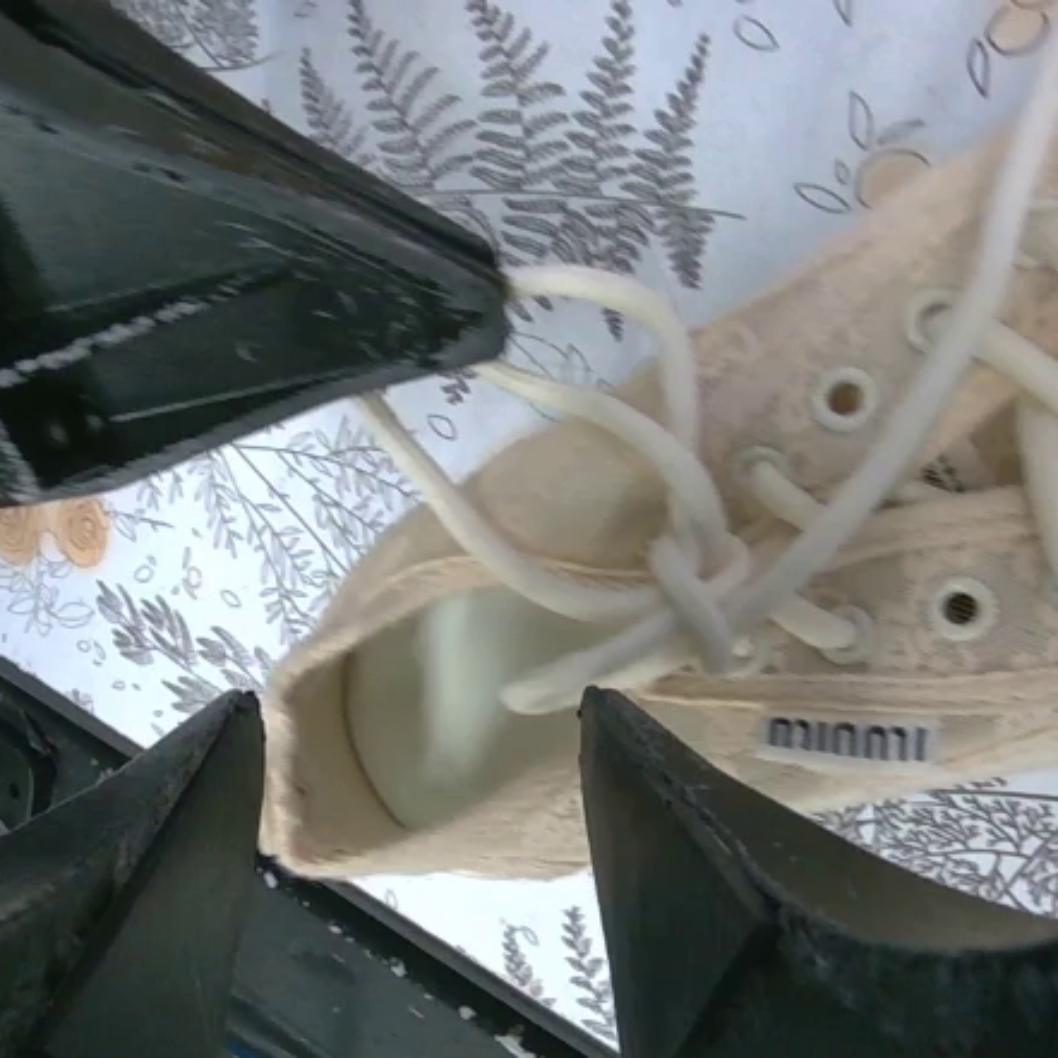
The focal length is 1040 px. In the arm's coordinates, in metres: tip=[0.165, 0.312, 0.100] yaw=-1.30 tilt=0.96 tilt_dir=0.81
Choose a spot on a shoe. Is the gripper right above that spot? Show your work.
Shoe: pixel (905, 598)
Going straight down, the gripper lands at: (505, 690)
Gap right in the image ≈ 0.057 m
Gap up in the image ≈ 0.017 m
Image right, in the arm's axes = (cos(yaw), sin(yaw)) = (cos(-1.30), sin(-1.30)) = (0.267, -0.964)
Image up, in the arm's axes = (-sin(yaw), cos(yaw)) = (0.964, 0.267)
Move = gap right × image right + gap up × image up = 0.057 × (0.267, -0.964) + 0.017 × (0.964, 0.267) = (0.032, -0.050) m
Goal = tip + move = (0.165, 0.312) + (0.032, -0.050) = (0.197, 0.262) m
Length of the move = √(0.032² + (-0.050)²) = 0.059 m
Lined up (within 0.02 m)? 0.059 ≥ 0.02, so no
